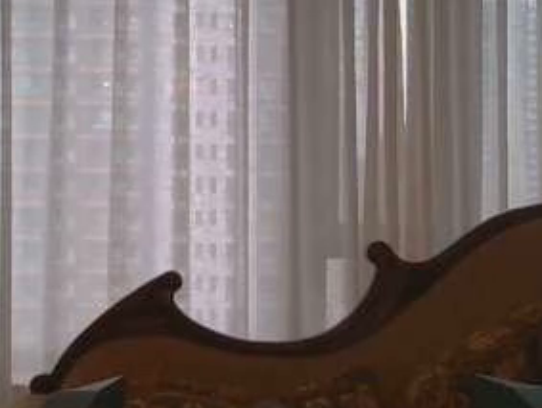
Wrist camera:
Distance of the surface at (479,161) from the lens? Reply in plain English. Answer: The z-distance from the camera to the surface at (479,161) is 2.73 m.
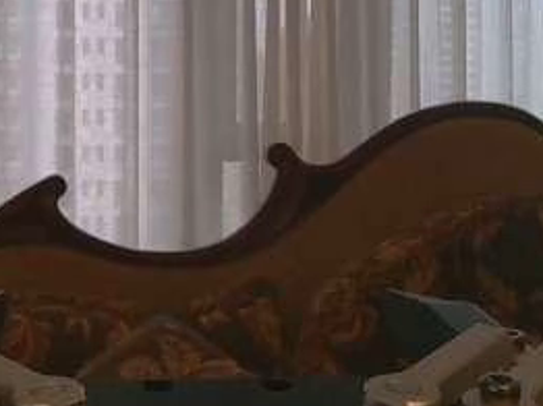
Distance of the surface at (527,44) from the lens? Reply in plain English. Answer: The z-distance from the camera to the surface at (527,44) is 2.89 m.
